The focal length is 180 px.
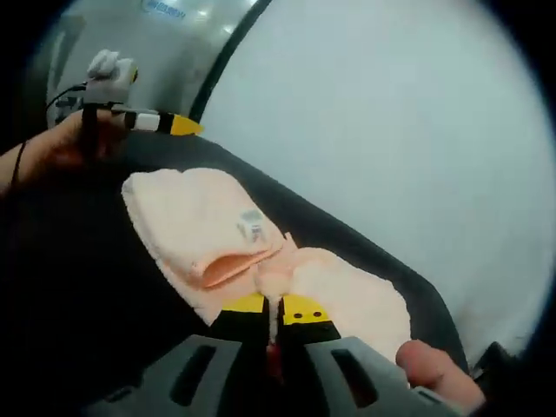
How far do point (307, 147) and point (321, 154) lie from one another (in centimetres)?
5.3

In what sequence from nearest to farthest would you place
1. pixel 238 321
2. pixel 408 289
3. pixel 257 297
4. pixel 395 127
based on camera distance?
pixel 238 321
pixel 257 297
pixel 408 289
pixel 395 127

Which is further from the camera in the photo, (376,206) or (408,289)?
(376,206)

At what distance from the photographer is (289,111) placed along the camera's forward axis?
1.895ft

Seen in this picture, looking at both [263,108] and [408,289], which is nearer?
[408,289]

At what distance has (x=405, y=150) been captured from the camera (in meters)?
0.42

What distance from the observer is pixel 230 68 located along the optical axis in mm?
658

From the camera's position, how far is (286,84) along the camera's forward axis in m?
0.56

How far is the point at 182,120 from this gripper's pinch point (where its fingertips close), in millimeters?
240

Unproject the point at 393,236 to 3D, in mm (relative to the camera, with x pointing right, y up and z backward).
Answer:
(356, -86, -474)

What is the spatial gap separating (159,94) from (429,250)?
119.1cm

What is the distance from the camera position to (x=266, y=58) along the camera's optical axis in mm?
577

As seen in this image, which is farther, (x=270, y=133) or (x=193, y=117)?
(x=193, y=117)

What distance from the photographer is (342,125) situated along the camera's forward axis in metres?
0.51

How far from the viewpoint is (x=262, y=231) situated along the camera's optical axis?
20.9 centimetres

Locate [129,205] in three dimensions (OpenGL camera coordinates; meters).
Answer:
(-0.164, 0.003, -0.153)

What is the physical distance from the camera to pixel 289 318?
79 millimetres

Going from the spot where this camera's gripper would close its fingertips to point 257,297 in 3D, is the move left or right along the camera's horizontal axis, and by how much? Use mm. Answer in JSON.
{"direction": "left", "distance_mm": 24}

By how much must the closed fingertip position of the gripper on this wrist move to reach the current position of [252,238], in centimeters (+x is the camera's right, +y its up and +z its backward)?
(-3.8, 2.4, -6.1)

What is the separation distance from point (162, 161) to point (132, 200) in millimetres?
203

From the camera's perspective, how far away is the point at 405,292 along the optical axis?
0.28 metres

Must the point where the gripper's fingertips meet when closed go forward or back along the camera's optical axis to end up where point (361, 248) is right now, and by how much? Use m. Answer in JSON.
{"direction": "forward", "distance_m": 0.271}

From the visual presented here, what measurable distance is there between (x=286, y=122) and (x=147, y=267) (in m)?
0.60

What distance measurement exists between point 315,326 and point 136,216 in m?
0.18

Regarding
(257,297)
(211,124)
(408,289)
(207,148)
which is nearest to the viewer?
(257,297)

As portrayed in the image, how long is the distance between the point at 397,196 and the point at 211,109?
33.17 inches

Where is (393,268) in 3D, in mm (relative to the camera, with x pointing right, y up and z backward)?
(285, -149, -369)
